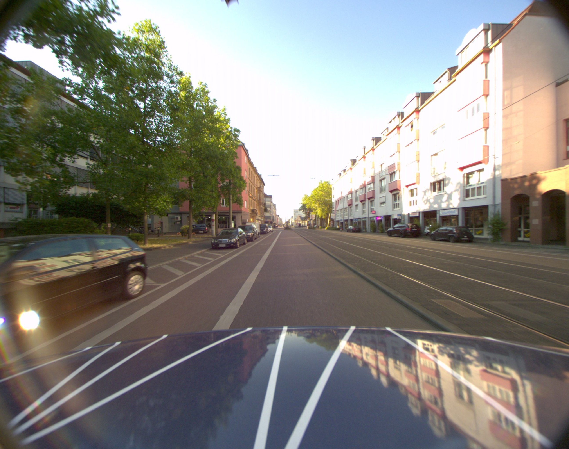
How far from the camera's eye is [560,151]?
15.4 meters

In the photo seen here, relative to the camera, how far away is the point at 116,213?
19.2 meters

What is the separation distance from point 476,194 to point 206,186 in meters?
24.6

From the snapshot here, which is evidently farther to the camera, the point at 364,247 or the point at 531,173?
the point at 531,173

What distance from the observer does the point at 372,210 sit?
3733cm

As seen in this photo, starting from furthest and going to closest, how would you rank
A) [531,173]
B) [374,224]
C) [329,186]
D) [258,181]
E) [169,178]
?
[329,186] > [258,181] > [374,224] > [531,173] > [169,178]

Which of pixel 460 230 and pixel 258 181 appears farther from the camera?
pixel 258 181

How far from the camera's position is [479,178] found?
58.5ft

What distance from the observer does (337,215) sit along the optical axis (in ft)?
212

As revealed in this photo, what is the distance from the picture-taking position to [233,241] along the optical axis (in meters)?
13.7

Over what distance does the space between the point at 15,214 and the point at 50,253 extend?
24.3 metres

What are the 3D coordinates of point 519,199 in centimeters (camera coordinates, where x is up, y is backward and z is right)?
(212, -1565, 1828)

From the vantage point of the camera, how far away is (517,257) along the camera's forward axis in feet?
28.1

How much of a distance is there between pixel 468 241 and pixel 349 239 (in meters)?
9.72

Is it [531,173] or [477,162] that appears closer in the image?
[531,173]

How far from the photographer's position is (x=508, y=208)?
49.7ft

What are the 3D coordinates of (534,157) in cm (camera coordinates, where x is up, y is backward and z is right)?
(535, -1556, 1936)

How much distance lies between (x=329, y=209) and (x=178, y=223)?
181 ft

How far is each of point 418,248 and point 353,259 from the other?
549 cm

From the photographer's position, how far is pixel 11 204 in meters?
17.2

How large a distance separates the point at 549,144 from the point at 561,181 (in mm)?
6302

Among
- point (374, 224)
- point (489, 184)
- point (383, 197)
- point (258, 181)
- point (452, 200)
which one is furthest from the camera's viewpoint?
point (258, 181)

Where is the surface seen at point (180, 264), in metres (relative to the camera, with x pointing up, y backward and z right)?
(-1.71, -8.97, -4.74)
